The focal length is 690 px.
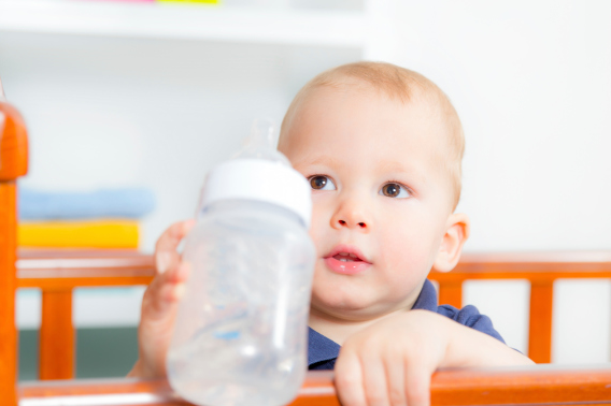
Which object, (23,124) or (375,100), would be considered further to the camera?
(375,100)

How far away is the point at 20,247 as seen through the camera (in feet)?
4.25

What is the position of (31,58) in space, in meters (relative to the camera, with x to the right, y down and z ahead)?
(-0.55, -0.29, 1.43)

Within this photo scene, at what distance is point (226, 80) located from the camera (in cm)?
156

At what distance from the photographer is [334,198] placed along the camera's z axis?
0.69 meters

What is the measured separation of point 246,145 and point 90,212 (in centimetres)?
92

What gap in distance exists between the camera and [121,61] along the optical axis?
58.3 inches

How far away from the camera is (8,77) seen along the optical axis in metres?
1.50

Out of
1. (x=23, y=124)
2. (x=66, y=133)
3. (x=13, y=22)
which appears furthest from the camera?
(x=66, y=133)

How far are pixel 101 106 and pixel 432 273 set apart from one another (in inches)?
34.2

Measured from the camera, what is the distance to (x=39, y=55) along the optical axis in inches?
55.7

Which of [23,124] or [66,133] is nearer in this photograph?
[23,124]

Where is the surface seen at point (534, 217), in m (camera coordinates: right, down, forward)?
(0.54, 0.03, 1.60)

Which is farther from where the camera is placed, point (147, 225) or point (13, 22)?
point (147, 225)

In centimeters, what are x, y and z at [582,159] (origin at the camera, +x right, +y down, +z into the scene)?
(65, -10, 160)

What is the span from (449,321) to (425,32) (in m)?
1.12

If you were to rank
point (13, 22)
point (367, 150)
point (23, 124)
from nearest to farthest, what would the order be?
1. point (23, 124)
2. point (367, 150)
3. point (13, 22)

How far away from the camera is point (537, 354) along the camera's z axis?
3.52 ft

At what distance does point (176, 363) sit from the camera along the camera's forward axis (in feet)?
1.39

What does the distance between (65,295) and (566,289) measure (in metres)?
1.16

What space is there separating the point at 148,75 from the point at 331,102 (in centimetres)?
91

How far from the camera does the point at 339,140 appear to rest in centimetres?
71

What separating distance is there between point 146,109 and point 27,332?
56 centimetres
